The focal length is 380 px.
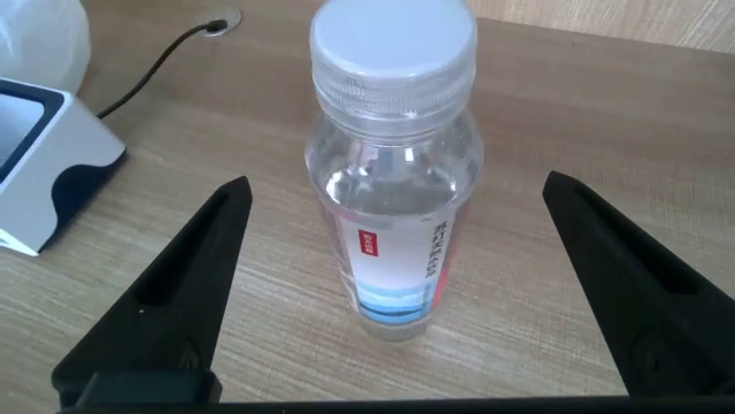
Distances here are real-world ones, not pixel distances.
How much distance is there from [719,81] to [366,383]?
366 mm

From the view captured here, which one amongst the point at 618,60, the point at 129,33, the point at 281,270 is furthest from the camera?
the point at 129,33

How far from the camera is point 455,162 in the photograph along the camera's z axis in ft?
0.320

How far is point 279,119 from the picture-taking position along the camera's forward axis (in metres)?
0.327

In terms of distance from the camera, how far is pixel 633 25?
0.334 m

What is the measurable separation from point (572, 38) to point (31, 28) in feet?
1.538

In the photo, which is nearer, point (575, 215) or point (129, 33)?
point (575, 215)

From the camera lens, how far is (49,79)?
337mm

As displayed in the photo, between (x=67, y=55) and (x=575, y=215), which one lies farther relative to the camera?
(x=67, y=55)

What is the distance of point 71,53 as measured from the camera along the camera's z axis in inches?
14.22

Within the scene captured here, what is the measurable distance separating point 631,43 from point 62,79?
0.523 m

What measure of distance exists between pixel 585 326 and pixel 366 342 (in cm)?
13.1

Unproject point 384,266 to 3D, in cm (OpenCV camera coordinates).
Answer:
(0.7, 2.1, 12.5)

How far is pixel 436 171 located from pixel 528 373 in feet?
0.572

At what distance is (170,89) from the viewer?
1.188 ft

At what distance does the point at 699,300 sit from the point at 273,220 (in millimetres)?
242

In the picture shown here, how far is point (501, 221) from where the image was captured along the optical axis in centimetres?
26.0

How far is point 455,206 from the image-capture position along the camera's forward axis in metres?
0.106

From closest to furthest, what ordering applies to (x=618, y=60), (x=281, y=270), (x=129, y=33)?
(x=281, y=270) < (x=618, y=60) < (x=129, y=33)

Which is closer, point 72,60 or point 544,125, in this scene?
point 544,125

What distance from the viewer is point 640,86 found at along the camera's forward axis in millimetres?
307

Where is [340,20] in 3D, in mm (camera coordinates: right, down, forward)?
(-5, -39, 79)

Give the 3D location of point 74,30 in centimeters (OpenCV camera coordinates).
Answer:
(-28.0, -16.8, 36.3)
